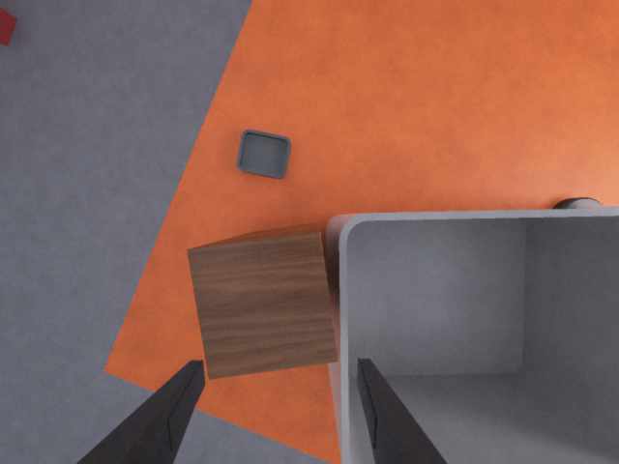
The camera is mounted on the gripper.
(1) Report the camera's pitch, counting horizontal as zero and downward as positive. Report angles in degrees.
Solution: Around 87°
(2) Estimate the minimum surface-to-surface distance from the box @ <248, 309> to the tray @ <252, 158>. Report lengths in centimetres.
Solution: Around 7.9 centimetres
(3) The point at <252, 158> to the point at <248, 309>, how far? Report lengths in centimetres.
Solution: Around 29.2 centimetres
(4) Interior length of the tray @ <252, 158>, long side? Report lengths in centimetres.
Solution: Around 7.0 centimetres
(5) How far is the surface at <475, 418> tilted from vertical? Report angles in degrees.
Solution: Around 0°
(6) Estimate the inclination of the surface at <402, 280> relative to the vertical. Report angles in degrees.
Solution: Around 90°
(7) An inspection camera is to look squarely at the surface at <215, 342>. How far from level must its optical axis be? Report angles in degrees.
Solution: Around 90°
